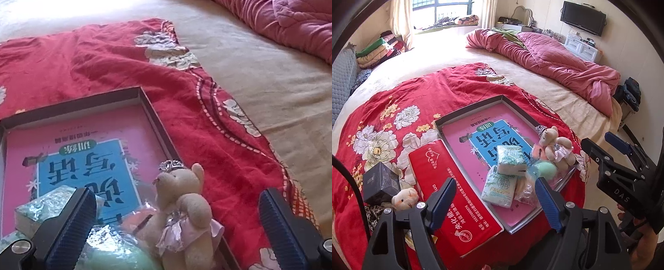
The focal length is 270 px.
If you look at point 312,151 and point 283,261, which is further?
point 312,151

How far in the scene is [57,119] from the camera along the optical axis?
384 mm

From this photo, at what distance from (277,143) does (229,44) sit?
34.1cm

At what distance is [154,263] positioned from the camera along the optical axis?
0.661 ft

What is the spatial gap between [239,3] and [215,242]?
71.8 centimetres

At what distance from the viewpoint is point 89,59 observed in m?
0.523

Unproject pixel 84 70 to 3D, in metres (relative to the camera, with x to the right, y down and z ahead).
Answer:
(-0.159, -0.124, 0.502)

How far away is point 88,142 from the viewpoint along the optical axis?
13.99 inches

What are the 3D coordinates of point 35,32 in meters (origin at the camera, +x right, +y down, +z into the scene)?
(-0.409, -0.309, 0.730)

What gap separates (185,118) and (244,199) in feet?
0.497

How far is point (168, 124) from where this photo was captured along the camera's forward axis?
37.1 centimetres

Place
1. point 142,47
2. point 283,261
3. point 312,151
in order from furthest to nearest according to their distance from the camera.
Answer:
point 142,47
point 312,151
point 283,261

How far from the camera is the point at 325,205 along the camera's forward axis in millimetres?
267

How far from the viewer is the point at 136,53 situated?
546mm

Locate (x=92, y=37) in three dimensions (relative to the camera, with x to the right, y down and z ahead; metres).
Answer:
(-0.186, -0.241, 0.632)

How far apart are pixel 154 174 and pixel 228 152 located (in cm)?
9.4

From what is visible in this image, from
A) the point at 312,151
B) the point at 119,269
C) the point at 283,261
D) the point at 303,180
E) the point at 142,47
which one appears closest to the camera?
the point at 283,261

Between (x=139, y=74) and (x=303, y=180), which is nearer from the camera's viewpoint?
(x=303, y=180)

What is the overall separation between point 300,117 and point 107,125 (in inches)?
11.34

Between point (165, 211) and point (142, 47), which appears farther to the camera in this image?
point (142, 47)

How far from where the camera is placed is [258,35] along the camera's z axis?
25.75 inches

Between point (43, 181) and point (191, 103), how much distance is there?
0.236m

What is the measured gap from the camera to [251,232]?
24.6 cm
